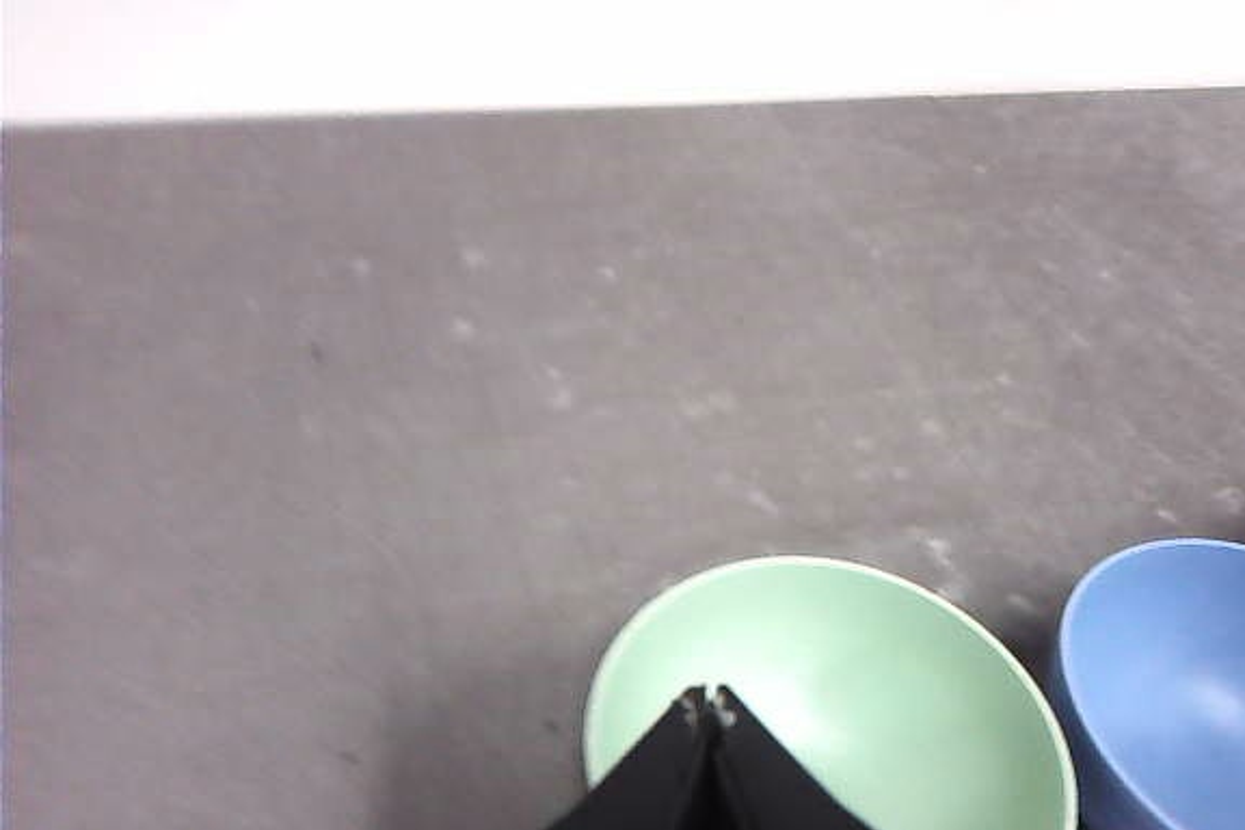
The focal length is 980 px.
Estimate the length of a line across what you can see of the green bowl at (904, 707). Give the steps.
True size ≈ 14.8 cm
Edge pixels: (615, 639), (1073, 782)
Size in the image = √((1073 − 615)² + (782 − 639)²) = 480 px
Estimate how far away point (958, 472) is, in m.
0.512
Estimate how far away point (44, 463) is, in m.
0.452
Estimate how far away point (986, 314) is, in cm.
62.1
